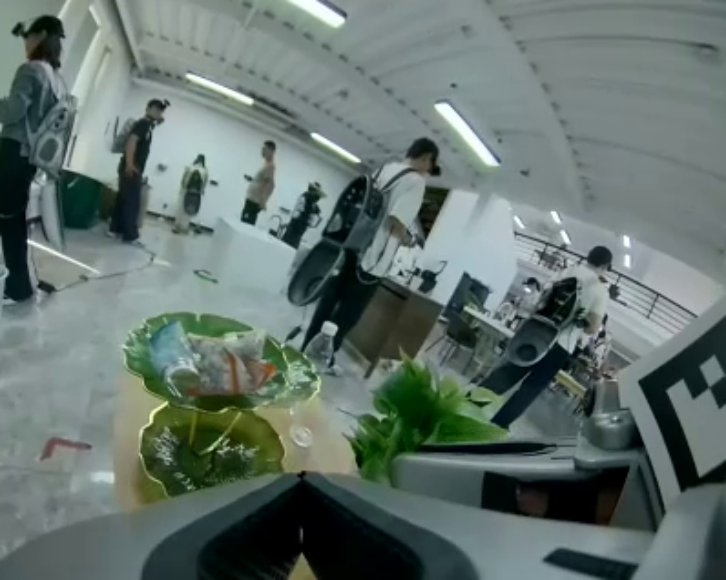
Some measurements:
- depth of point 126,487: 0.2 meters
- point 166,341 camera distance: 0.2 meters
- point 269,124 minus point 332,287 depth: 3.2 meters
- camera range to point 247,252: 2.8 meters
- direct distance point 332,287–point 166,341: 1.5 meters
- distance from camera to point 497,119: 2.9 meters
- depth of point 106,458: 0.5 meters
